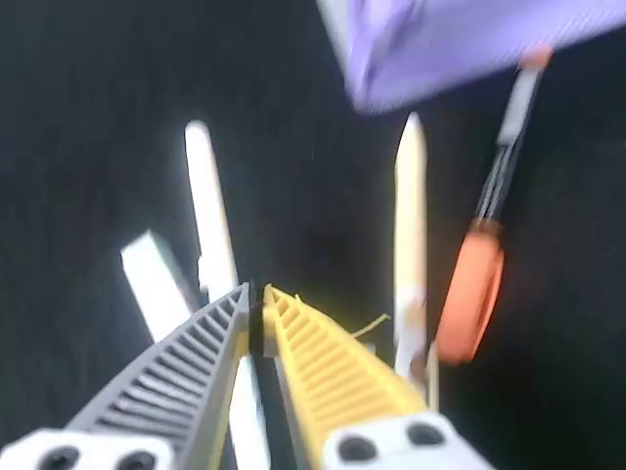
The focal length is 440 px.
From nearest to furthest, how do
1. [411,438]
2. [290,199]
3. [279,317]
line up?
[411,438] < [279,317] < [290,199]

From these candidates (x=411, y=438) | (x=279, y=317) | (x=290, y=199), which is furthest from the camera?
(x=290, y=199)

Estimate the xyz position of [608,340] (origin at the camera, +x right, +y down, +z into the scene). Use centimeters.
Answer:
(10.7, 3.9, 15.6)

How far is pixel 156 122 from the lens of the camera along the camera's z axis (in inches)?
10.39

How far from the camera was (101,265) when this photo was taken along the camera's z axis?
23.7 cm

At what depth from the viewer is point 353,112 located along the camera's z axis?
0.226 m

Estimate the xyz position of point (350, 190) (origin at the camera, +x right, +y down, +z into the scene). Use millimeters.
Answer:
(23, -18, 210)

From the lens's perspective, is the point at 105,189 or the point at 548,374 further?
the point at 105,189

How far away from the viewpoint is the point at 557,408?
15.3 centimetres

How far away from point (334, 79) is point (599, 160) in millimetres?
129

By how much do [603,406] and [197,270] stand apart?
0.172 m

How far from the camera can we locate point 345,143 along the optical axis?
22.1cm

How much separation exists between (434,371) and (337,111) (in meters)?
0.134

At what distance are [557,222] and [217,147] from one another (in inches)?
6.62

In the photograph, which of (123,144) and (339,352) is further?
(123,144)

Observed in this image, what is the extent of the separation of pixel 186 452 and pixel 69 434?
0.75 inches

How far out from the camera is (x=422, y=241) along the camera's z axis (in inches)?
7.31

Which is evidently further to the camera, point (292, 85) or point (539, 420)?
point (292, 85)

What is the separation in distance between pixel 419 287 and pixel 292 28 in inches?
6.73

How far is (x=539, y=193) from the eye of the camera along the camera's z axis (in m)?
0.178

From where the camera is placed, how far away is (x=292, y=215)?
215 millimetres

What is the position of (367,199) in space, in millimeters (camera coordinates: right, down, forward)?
(30, -14, 205)

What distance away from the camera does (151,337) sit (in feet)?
0.697
